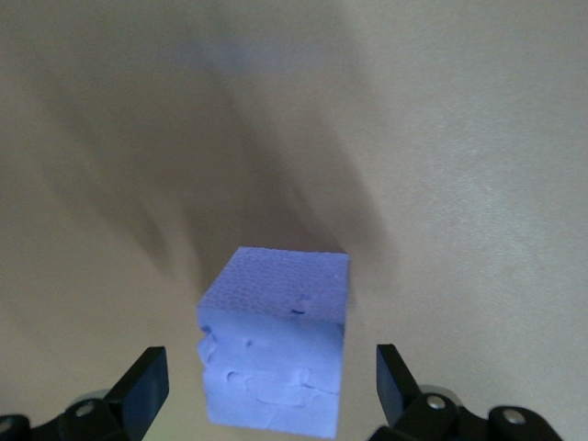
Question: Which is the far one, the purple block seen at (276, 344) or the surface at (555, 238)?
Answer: The surface at (555, 238)

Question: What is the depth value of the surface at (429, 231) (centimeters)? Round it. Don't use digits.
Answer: Seventeen centimetres

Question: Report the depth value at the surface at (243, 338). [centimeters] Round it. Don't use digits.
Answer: Fourteen centimetres

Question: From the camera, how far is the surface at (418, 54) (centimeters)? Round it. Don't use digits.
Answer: Fifteen centimetres

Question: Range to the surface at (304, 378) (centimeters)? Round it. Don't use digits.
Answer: Fourteen centimetres

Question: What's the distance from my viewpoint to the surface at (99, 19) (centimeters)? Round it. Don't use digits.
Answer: Sixteen centimetres

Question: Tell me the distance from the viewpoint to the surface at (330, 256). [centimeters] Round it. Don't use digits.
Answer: Eighteen centimetres

